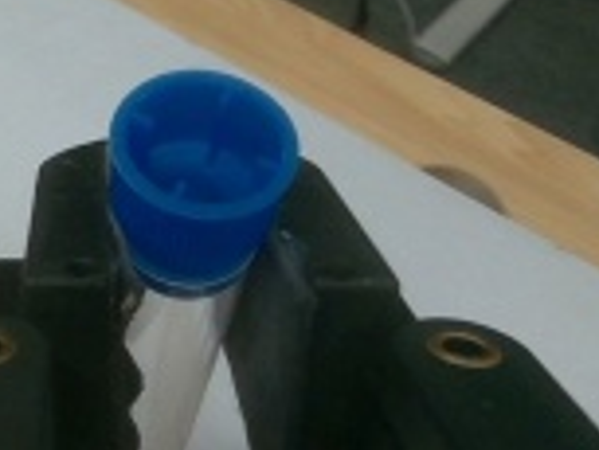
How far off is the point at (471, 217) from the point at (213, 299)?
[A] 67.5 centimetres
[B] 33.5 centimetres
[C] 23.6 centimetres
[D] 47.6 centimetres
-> [B] 33.5 centimetres
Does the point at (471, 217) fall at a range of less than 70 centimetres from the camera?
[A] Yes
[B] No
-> [A] Yes
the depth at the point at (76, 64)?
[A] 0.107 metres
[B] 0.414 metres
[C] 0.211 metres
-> [B] 0.414 metres
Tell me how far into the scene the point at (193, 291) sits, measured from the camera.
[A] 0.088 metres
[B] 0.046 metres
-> [A] 0.088 metres
